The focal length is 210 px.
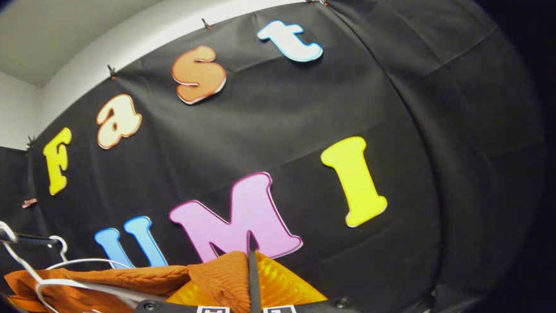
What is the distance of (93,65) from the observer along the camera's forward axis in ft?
2.760

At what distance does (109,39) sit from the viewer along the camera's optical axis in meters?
0.894

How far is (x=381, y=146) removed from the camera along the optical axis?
1.940 ft

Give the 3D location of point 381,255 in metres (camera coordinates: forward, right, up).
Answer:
(0.533, 0.357, -0.359)

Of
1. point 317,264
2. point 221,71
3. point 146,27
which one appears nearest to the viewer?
point 317,264

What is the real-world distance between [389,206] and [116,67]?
1374 mm

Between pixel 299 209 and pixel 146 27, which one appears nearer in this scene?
pixel 299 209

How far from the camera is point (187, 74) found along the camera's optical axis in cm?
65.4

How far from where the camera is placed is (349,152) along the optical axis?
581 millimetres

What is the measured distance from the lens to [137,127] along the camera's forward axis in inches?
23.57

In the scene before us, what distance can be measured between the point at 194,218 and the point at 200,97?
0.453m

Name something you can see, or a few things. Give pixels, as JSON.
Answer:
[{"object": "sweater", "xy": [121, 282]}]

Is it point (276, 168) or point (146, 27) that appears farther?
point (146, 27)

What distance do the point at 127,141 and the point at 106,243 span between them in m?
0.462

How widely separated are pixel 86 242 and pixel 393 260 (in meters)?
1.181

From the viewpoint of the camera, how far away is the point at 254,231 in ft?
1.761

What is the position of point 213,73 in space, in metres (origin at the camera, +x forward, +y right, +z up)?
(0.659, -0.225, 0.344)

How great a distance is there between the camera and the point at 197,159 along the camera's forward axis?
580 millimetres
